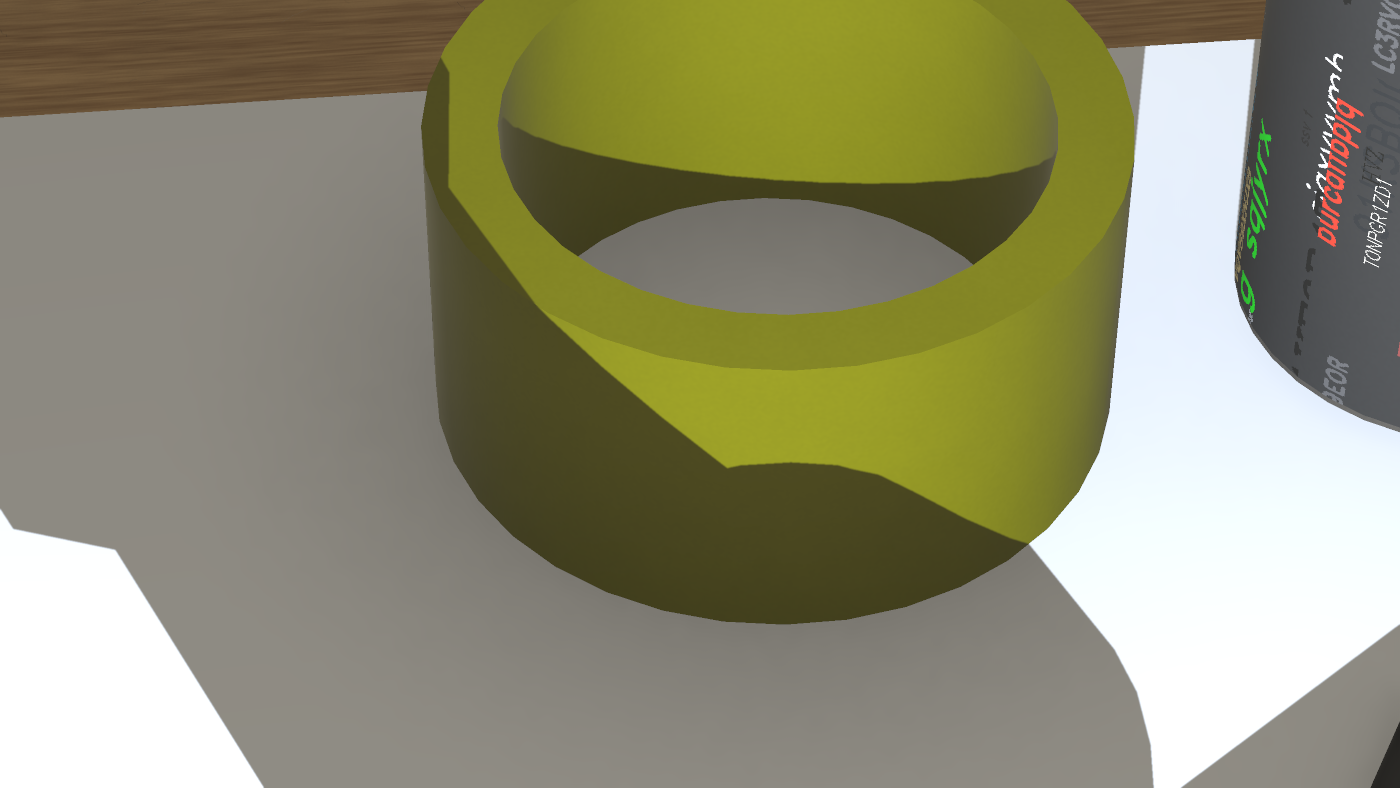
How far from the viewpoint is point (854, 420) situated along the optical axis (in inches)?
21.50

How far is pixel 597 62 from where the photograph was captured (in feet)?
1.978

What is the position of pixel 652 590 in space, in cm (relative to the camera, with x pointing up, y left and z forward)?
(-2.7, 0.6, 57.2)

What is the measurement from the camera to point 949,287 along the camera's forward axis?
550mm

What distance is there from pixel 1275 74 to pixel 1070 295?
4.9 cm

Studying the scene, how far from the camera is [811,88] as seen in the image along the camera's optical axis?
0.618 m

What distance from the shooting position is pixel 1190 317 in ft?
2.020

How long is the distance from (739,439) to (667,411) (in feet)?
0.033

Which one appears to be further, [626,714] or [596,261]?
[596,261]

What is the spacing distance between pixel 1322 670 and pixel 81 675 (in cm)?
16.6

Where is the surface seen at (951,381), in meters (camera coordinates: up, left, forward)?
(0.002, -0.033, 0.548)

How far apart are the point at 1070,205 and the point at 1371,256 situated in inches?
1.76

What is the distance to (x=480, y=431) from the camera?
1.895ft

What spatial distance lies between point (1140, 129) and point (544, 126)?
0.100 m

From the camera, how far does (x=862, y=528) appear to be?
561 millimetres

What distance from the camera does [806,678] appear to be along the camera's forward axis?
565 mm

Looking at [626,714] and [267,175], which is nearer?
[626,714]

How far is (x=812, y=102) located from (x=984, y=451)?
80 mm

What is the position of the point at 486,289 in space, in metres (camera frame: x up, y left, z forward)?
(0.014, 0.028, 0.555)

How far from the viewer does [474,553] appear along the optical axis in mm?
582

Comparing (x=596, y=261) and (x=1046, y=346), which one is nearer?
(x=1046, y=346)
